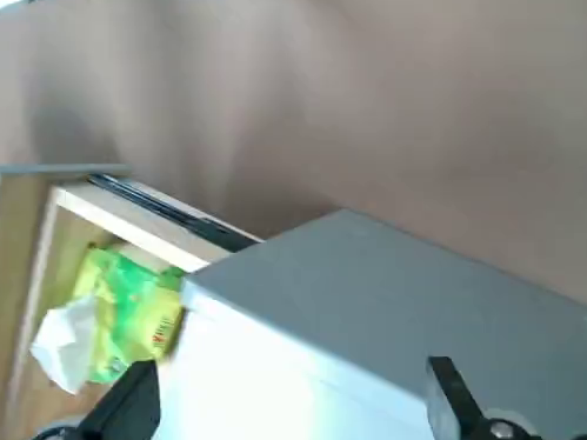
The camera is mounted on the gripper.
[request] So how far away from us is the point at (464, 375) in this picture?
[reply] Roughly 25 cm from the viewpoint.
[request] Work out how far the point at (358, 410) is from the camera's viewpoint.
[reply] Depth: 21 cm.
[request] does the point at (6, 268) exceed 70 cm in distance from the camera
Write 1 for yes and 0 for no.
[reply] 0
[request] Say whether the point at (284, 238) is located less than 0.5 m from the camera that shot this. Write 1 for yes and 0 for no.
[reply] 1
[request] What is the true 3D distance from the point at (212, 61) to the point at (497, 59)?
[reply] Around 37 cm.
